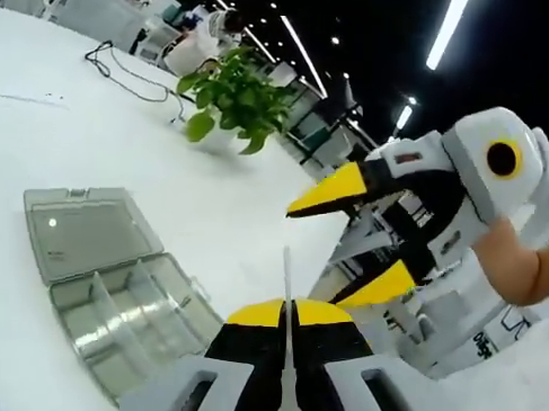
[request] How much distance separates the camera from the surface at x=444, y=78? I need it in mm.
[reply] 2347
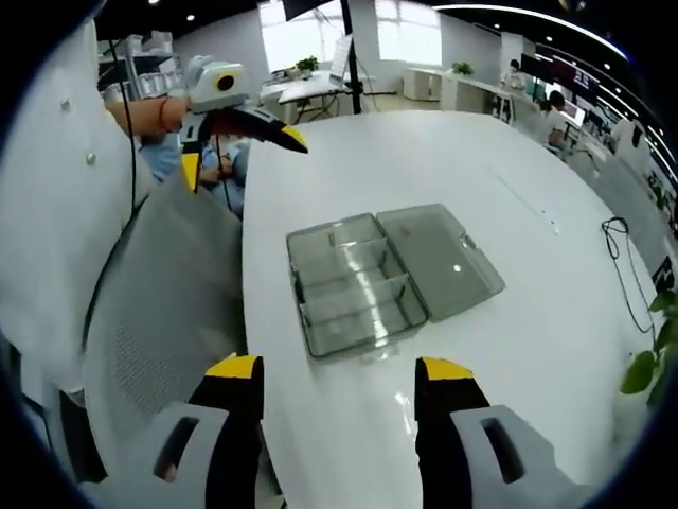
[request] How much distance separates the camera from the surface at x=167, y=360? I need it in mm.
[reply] 162
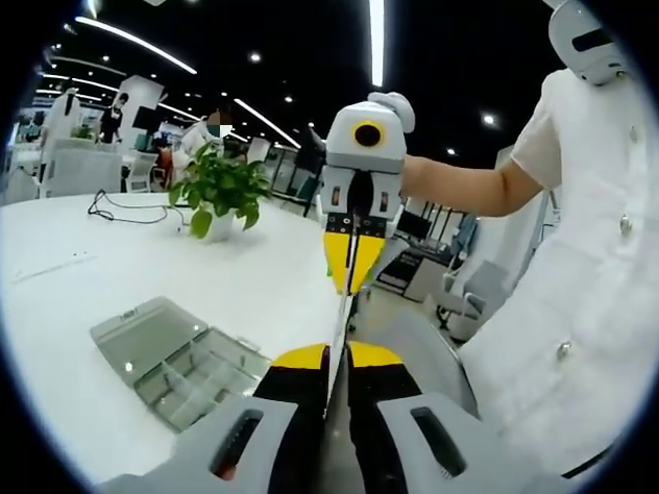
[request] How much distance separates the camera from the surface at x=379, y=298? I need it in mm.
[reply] 2721
